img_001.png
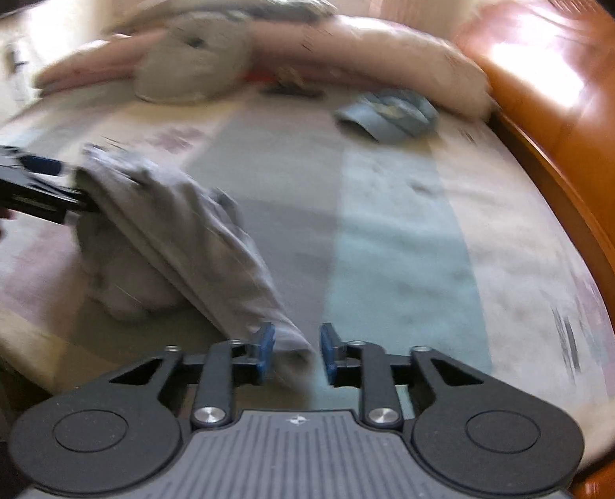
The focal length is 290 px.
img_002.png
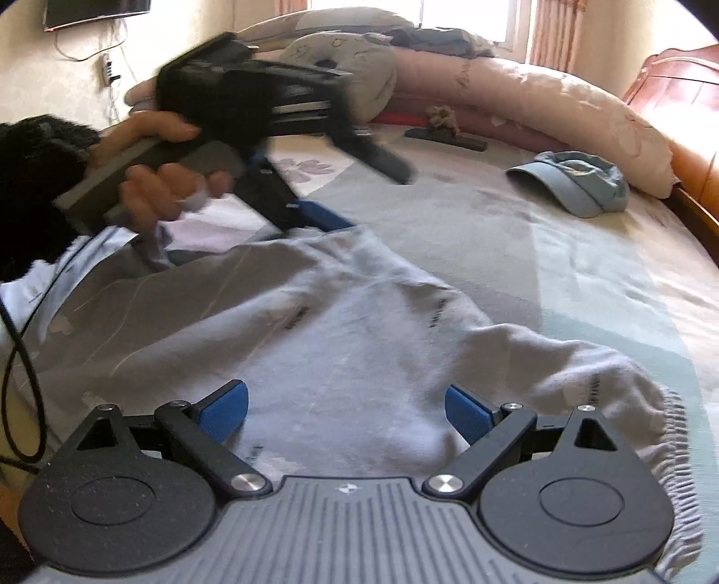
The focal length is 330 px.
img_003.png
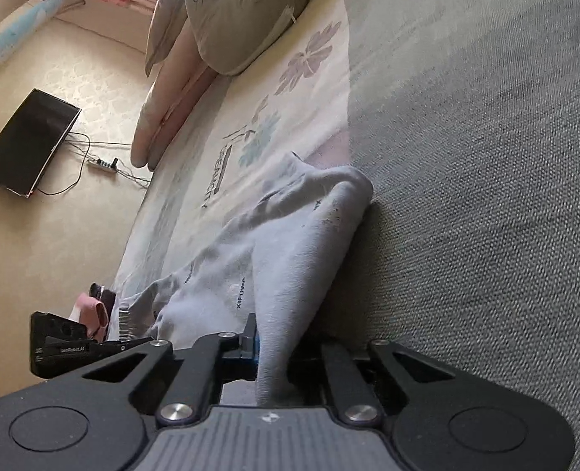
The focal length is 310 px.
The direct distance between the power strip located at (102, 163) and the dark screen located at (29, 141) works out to 54.5 cm.
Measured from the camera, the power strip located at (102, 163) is 171.6 cm away.
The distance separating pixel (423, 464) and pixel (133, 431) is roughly 5.2 cm.
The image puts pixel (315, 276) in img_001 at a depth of 29.2 cm.
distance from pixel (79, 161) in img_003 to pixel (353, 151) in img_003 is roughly 207.0 cm
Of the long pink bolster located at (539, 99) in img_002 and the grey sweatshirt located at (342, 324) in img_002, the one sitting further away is the long pink bolster.
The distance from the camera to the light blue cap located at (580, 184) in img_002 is 39.3 cm.
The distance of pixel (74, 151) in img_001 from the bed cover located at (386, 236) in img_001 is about 59.8 cm.
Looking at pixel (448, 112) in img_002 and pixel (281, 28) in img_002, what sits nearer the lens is pixel (448, 112) in img_002.
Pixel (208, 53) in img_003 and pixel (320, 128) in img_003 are 49.9 cm apart.
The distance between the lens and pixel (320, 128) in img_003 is 21.9 cm.
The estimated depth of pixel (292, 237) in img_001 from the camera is 32.7 cm.
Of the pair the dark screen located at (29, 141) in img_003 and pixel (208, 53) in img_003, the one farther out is the dark screen located at (29, 141) in img_003.
